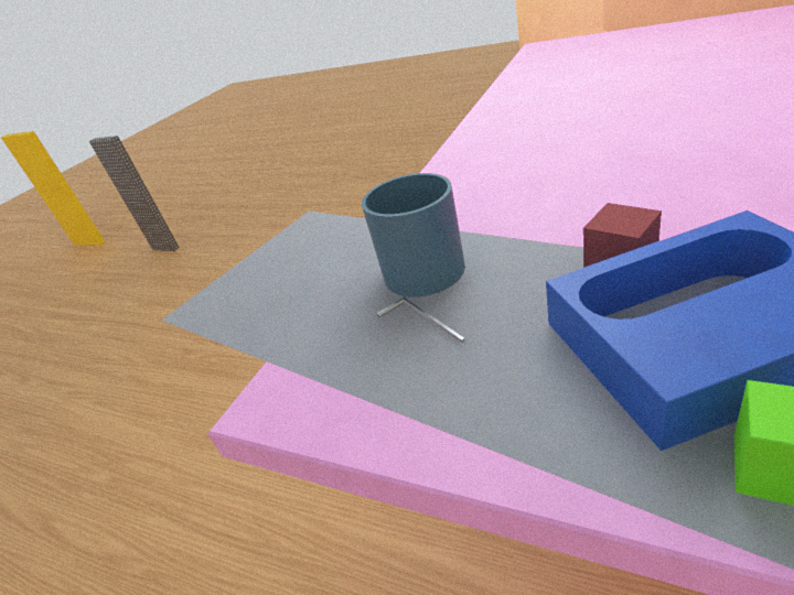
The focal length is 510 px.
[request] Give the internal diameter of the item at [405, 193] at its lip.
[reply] 0.068 metres.
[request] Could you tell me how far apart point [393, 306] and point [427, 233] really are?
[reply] 0.069 metres.
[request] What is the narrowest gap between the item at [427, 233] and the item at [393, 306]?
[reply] 0.004 metres.
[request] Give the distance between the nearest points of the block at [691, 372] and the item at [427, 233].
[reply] 0.094 metres.
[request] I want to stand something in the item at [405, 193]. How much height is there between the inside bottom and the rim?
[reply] 0.074 metres.
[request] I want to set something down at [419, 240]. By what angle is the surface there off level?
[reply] 90°.
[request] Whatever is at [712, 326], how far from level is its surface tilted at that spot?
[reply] 0°.
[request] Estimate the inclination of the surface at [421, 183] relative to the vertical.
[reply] 0°.
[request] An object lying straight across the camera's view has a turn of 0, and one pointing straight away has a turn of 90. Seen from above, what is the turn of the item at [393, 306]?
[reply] 56°.
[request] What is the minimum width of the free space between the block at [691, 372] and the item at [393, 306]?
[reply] 0.061 metres.
